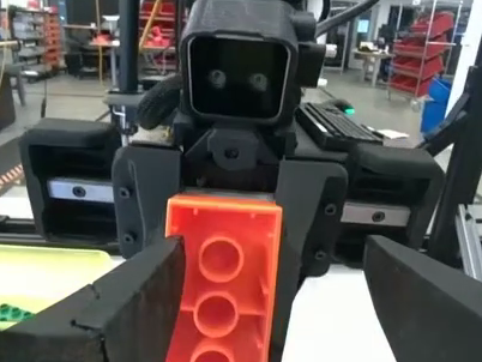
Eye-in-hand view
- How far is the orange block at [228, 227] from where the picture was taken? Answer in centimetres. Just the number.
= 10.9
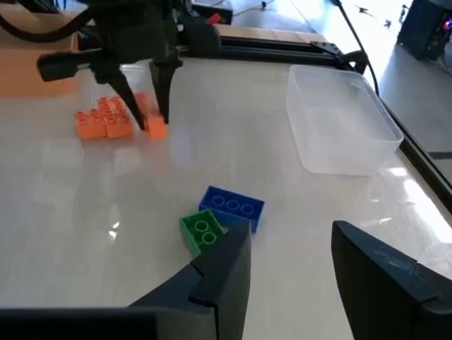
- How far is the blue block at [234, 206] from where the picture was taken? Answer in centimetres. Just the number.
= 35.8
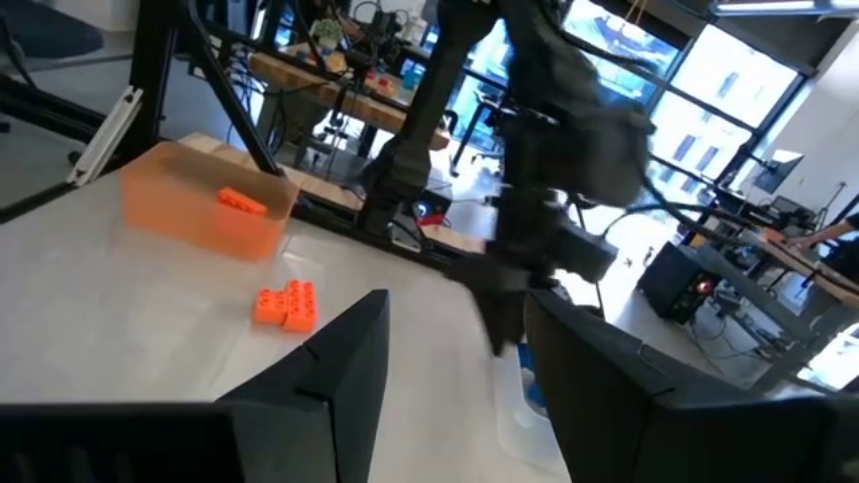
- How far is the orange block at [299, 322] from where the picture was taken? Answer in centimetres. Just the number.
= 46.0
